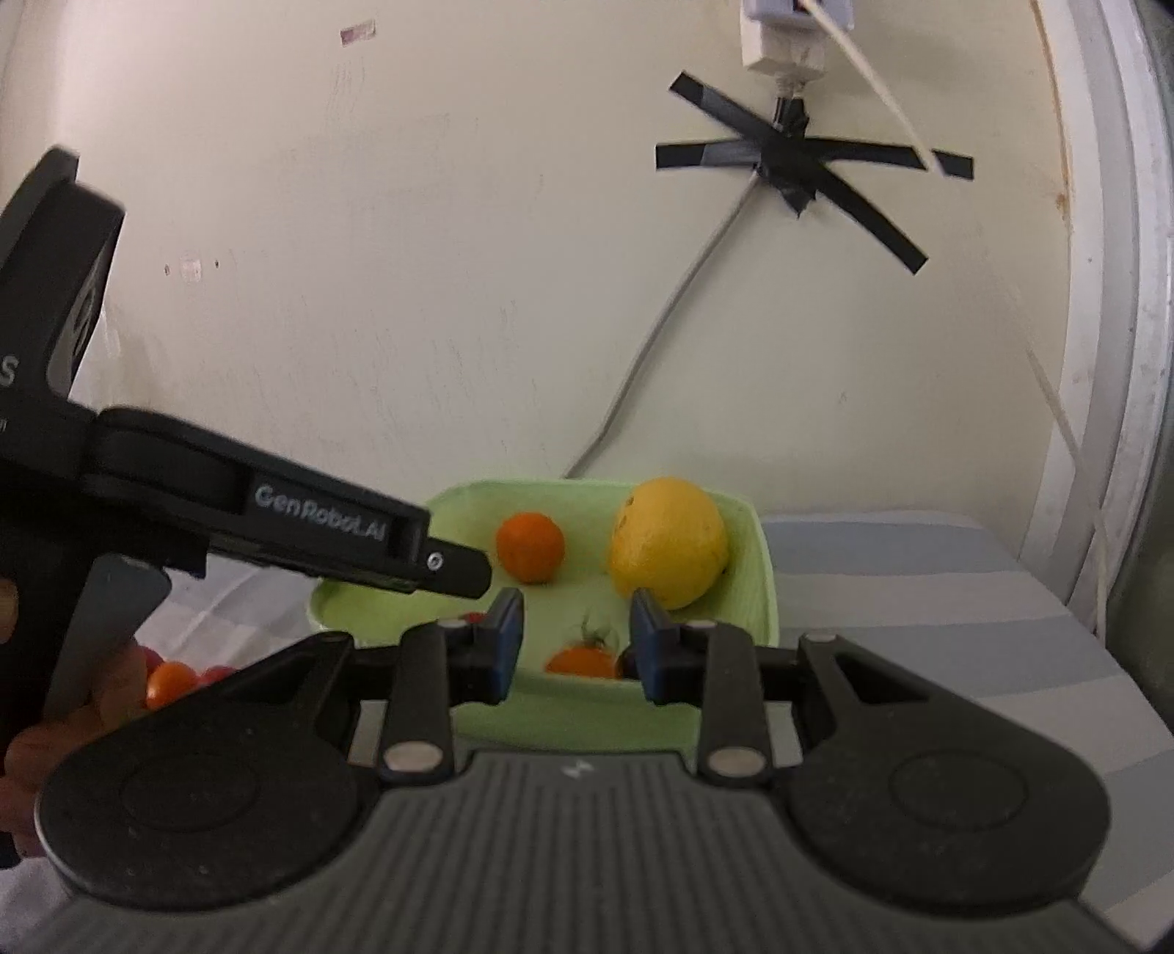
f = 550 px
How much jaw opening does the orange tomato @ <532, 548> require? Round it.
4 centimeters
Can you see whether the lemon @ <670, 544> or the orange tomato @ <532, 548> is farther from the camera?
The orange tomato
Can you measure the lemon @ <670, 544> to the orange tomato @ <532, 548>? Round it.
8 centimeters
